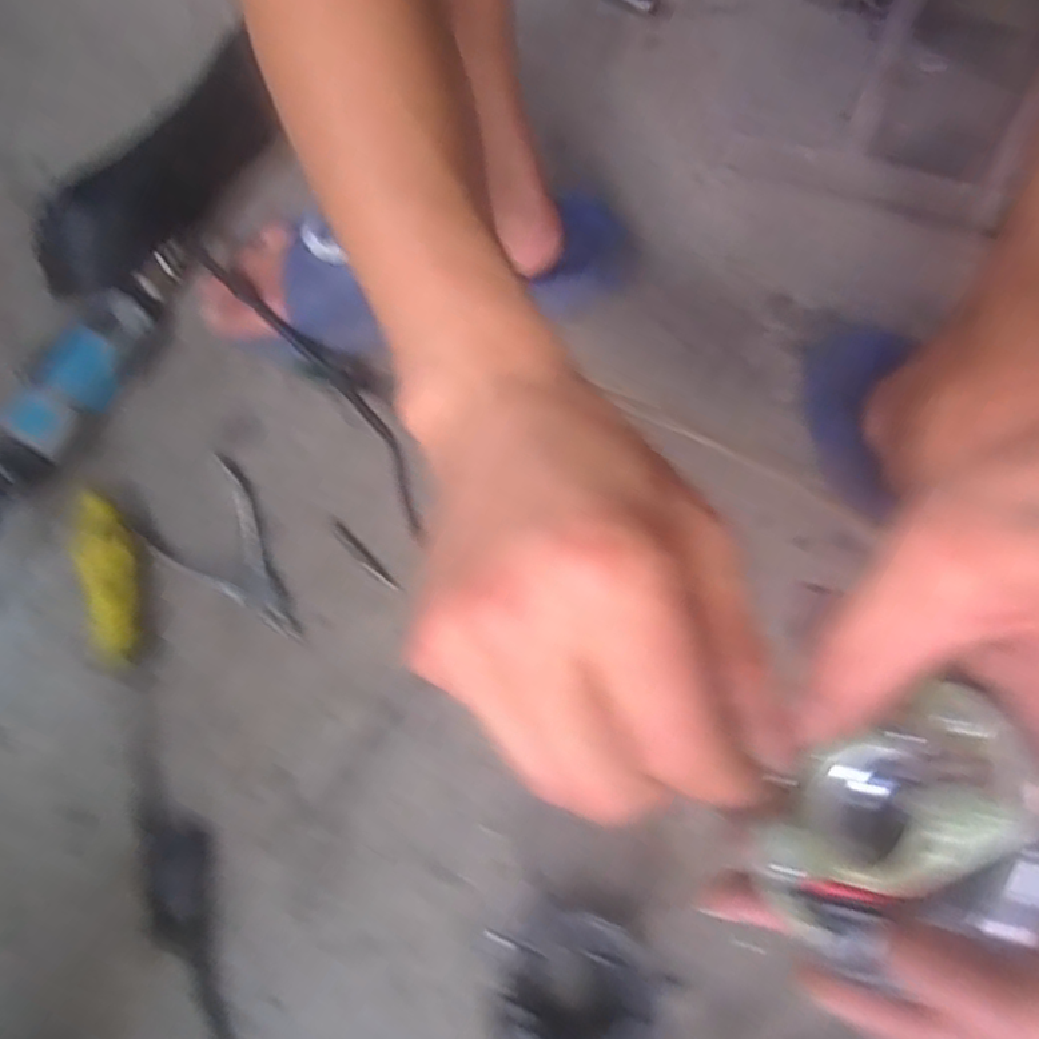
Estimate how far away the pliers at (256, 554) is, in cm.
50.6
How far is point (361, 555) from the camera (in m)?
0.501
